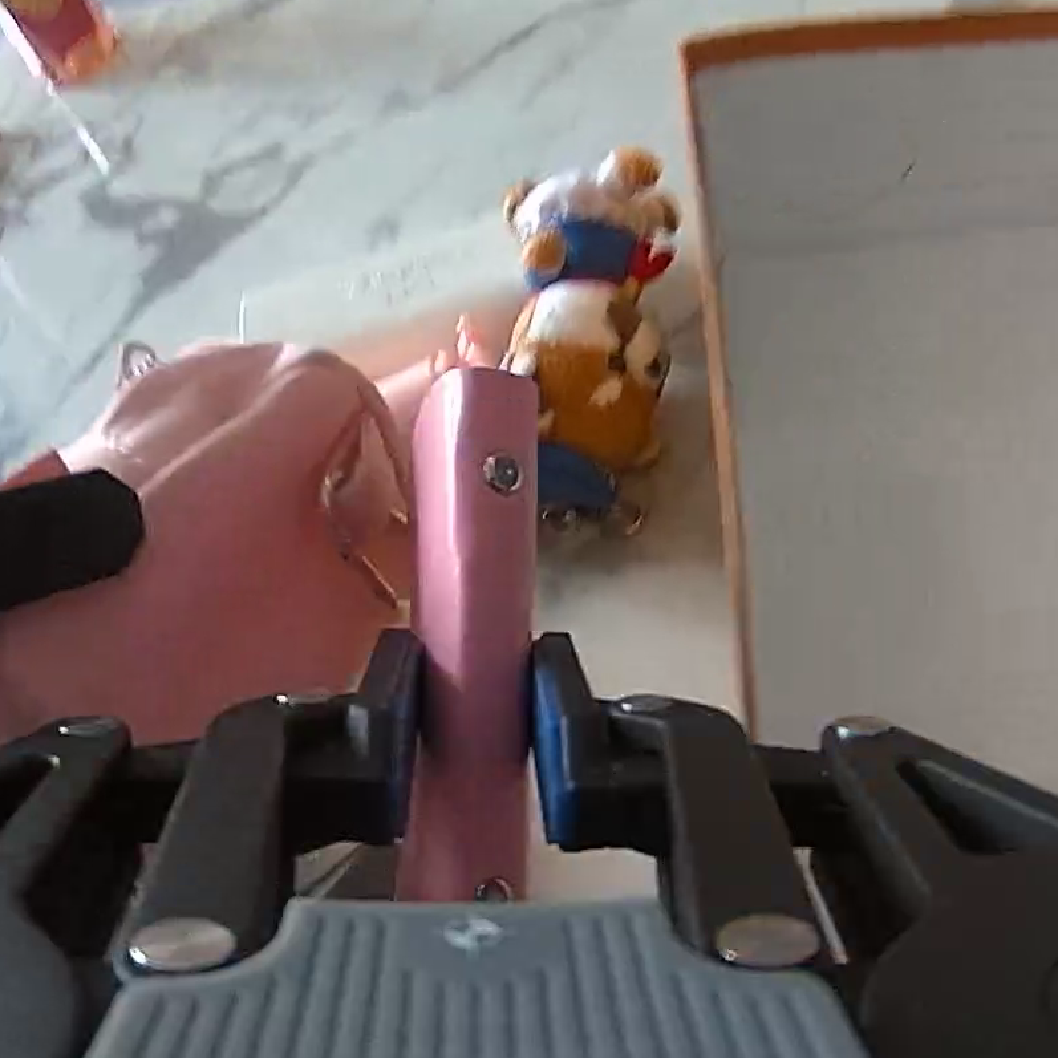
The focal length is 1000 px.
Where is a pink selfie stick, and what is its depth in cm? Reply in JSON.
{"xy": [477, 433], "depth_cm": 13.6}
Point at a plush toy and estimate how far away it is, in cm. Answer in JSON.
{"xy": [587, 223], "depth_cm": 35.1}
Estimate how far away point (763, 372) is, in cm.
37.7
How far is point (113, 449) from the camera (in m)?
0.201
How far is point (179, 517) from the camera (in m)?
0.192
